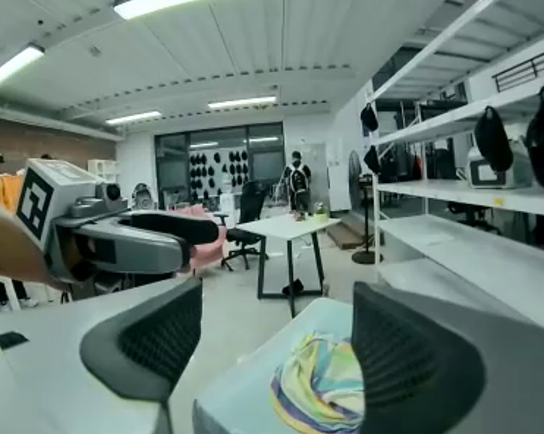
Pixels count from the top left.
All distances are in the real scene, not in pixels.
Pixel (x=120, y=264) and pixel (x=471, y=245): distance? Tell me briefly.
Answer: Approximately 174.4 cm.
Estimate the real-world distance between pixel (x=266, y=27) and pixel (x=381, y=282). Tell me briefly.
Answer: Approximately 307.3 cm.
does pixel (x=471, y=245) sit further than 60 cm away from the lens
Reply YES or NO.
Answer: YES
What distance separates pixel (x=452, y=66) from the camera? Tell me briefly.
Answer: Its depth is about 105.0 cm.
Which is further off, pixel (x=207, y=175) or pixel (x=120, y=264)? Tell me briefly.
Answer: Pixel (x=207, y=175), I'd say.
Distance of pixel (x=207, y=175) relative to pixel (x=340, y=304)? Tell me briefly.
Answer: About 495.5 cm apart.
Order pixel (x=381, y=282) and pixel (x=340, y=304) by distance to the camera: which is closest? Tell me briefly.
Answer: Pixel (x=340, y=304) is closer to the camera.
